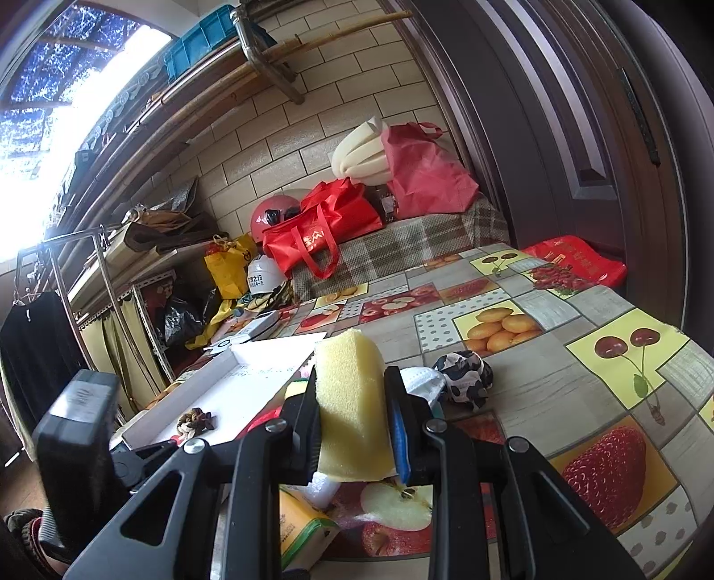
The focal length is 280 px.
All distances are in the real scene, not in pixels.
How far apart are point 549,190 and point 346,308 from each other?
2.445ft

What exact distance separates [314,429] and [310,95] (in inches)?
54.98

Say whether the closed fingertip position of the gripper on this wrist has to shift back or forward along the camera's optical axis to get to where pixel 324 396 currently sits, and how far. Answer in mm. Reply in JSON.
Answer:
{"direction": "back", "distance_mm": 36}

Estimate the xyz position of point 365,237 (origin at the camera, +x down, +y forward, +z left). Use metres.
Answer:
(-0.209, 0.873, -0.037)

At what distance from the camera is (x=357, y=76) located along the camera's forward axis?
3.145 ft

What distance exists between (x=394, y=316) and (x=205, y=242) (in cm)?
93.8

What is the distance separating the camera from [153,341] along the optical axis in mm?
1024

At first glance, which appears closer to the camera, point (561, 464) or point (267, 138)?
point (561, 464)

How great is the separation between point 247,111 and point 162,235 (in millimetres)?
756

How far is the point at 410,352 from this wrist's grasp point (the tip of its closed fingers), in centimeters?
24.6

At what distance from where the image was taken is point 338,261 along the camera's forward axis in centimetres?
86.2

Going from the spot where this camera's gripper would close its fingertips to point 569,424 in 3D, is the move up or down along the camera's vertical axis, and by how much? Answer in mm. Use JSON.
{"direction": "down", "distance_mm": 57}

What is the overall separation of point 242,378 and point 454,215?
0.700 meters

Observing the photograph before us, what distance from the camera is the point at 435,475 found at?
0.203 ft

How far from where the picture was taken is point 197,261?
4.241ft

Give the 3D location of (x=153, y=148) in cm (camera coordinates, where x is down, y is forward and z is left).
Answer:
(-67.4, 82.2, 87.7)

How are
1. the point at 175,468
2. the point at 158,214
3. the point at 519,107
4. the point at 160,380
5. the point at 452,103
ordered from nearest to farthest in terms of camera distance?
the point at 175,468 < the point at 519,107 < the point at 452,103 < the point at 158,214 < the point at 160,380

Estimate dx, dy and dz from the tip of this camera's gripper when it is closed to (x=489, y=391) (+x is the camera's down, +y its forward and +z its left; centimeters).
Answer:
(4.8, 10.1, -12.8)

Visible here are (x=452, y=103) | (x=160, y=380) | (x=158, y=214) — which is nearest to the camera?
(x=452, y=103)

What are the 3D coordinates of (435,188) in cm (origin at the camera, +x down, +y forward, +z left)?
(-33.7, 74.4, -24.4)

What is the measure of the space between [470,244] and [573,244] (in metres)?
0.330

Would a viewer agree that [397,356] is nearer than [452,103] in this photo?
Yes

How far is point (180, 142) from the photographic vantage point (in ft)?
3.512

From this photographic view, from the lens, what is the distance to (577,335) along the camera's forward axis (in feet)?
0.753

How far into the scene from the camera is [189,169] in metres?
1.208

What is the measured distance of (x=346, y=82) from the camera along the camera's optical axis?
97.6 centimetres

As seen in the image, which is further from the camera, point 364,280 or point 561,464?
point 364,280
